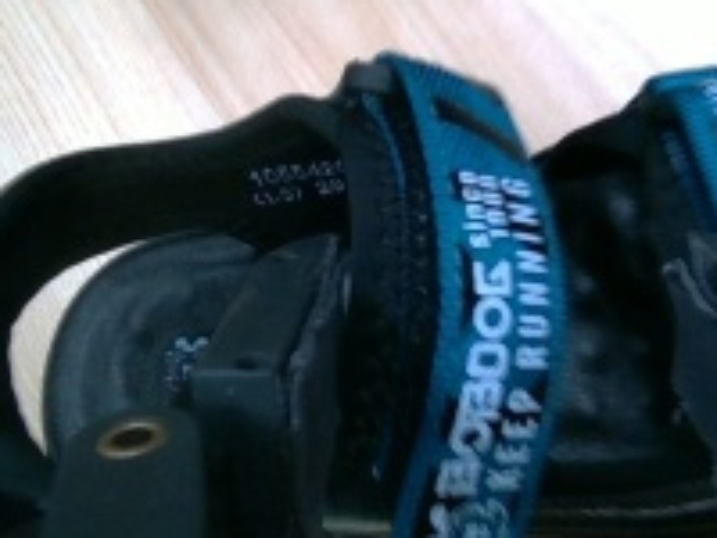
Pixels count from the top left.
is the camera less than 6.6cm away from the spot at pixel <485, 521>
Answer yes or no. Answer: no
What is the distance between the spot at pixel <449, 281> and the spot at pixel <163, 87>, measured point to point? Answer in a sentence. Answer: The estimated distance from the spot at pixel <163, 87> to the spot at pixel <449, 281> is 14.6cm.
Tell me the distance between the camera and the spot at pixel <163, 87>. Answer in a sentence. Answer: The spot at pixel <163, 87> sits 21.7cm from the camera.
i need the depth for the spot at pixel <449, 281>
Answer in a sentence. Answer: Seen from the camera, the spot at pixel <449, 281> lies at a depth of 9.6cm.
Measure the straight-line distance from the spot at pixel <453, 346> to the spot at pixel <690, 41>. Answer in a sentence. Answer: The actual distance between the spot at pixel <453, 346> and the spot at pixel <690, 41> is close to 11.8cm.
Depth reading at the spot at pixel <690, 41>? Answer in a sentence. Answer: Relative to the camera, the spot at pixel <690, 41> sits at a depth of 17.3cm.
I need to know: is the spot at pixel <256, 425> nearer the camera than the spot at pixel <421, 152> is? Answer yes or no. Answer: yes
